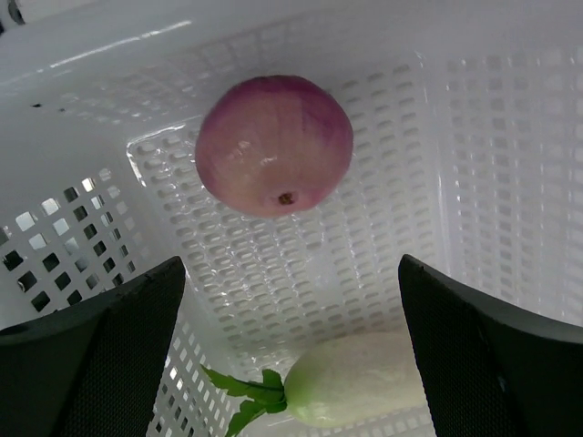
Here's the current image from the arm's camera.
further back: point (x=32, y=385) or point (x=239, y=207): point (x=239, y=207)
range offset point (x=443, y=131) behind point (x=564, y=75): 0.076 m
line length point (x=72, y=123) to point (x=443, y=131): 0.196 m
